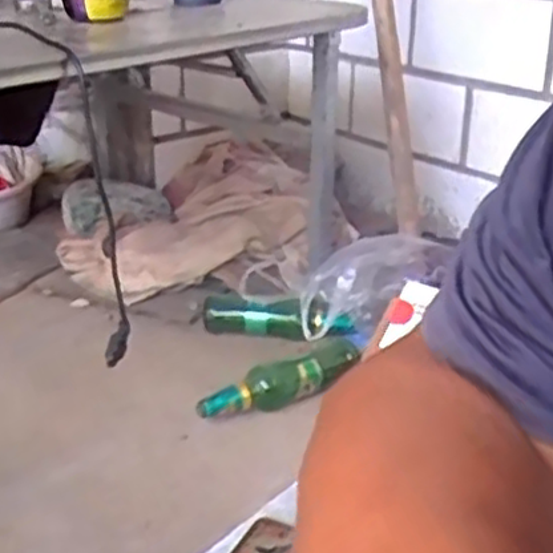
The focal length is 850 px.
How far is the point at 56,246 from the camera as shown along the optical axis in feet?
5.537

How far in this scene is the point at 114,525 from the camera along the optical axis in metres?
1.044

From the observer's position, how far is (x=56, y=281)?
1627 mm

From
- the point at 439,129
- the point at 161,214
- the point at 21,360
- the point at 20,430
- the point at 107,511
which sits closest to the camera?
the point at 107,511

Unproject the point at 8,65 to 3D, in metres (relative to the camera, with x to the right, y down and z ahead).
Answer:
(-0.256, -0.201, 0.793)

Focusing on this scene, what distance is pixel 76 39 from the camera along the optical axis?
3.342ft

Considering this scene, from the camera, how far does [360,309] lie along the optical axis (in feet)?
4.508

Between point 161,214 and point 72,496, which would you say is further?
point 161,214

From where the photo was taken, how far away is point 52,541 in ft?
3.361

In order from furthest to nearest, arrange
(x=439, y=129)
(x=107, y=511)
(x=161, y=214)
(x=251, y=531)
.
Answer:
(x=161, y=214) > (x=439, y=129) > (x=107, y=511) > (x=251, y=531)

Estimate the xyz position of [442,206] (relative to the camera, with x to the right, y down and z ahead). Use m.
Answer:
(0.322, -0.136, 1.658)

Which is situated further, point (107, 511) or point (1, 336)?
point (1, 336)

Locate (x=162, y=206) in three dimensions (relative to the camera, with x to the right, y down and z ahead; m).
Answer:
(-0.241, -0.148, 1.785)

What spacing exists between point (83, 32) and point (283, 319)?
0.612m

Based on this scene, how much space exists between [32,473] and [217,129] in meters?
0.938

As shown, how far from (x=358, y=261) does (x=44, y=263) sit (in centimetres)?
68.6

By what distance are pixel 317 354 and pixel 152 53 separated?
1.870ft

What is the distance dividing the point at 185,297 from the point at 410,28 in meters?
0.630

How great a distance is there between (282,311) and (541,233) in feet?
3.969

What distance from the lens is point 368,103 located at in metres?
1.747

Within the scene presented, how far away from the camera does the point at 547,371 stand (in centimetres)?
23.7

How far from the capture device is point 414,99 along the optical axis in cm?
155.5

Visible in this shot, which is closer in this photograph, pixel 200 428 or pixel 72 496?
pixel 72 496
